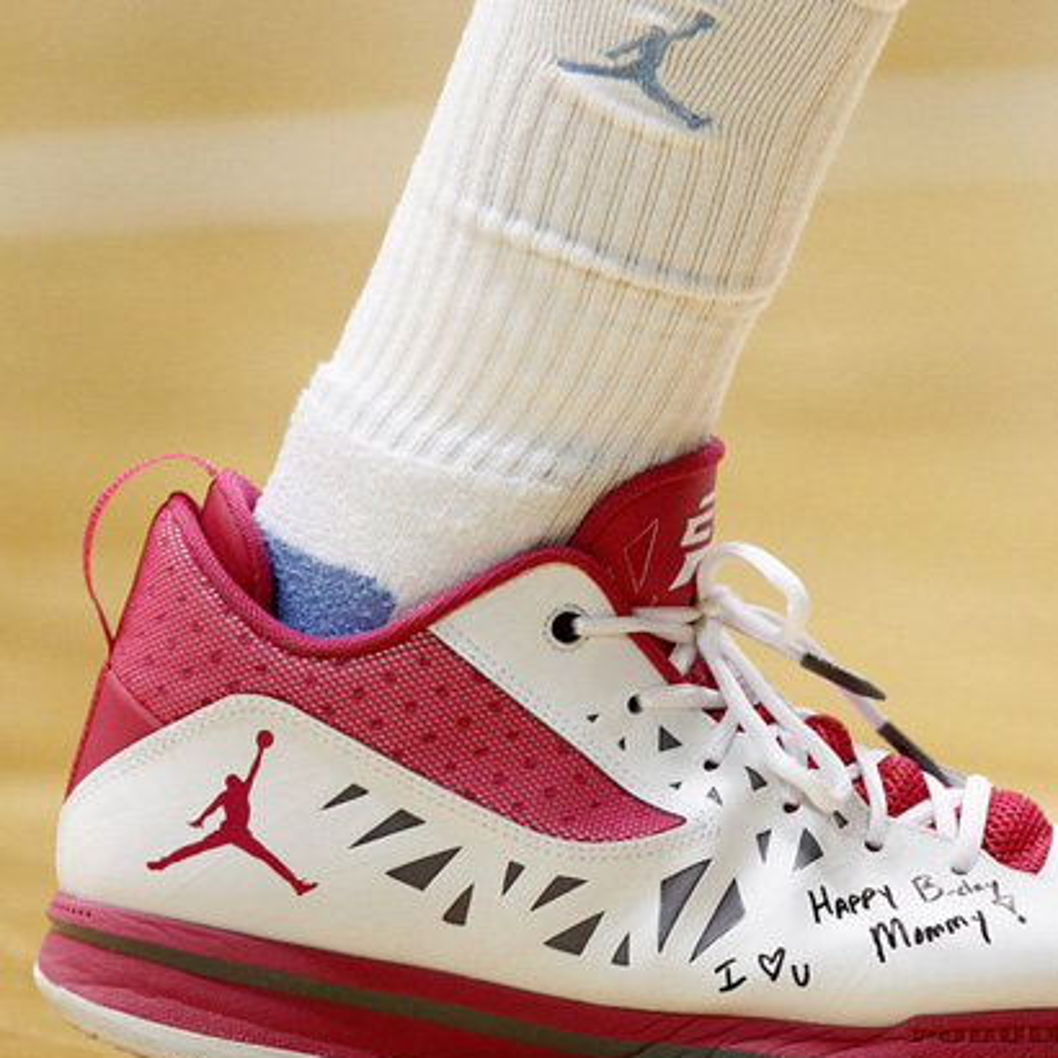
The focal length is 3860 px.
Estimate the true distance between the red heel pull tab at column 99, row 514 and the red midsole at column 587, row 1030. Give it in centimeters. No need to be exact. 18 centimetres.
